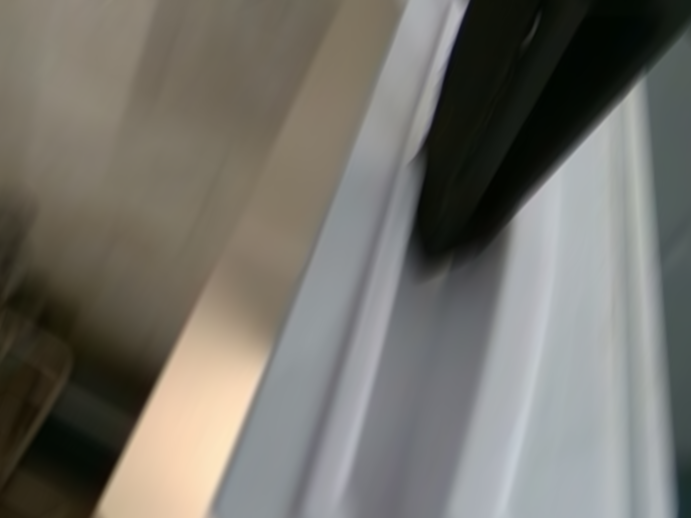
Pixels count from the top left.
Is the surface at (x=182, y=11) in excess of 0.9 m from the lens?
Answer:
yes
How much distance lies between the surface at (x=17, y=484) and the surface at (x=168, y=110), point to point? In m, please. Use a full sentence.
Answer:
From the surface at (x=17, y=484) to the surface at (x=168, y=110) it is 0.83 m.
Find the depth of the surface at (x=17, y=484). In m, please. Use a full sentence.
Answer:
The distance from the camera to the surface at (x=17, y=484) comes out to 1.58 m.
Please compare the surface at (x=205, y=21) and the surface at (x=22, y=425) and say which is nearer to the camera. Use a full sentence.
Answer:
The surface at (x=205, y=21) and the surface at (x=22, y=425) differ in depth, and the closer of them is the surface at (x=205, y=21).
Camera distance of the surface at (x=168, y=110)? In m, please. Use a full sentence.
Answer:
The picture puts the surface at (x=168, y=110) at a depth of 1.53 m.
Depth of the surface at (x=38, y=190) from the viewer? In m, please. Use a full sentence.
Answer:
The distance from the camera to the surface at (x=38, y=190) comes out to 1.75 m.
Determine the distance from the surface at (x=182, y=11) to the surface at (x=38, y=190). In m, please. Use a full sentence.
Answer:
Between the surface at (x=182, y=11) and the surface at (x=38, y=190), the distance is 0.62 m.
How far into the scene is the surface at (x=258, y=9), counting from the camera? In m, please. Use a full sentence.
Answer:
In this image, the depth of the surface at (x=258, y=9) is roughly 1.35 m.
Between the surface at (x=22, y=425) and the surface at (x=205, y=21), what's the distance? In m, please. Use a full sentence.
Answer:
Taking depth into account, the surface at (x=22, y=425) and the surface at (x=205, y=21) are 0.96 m apart.
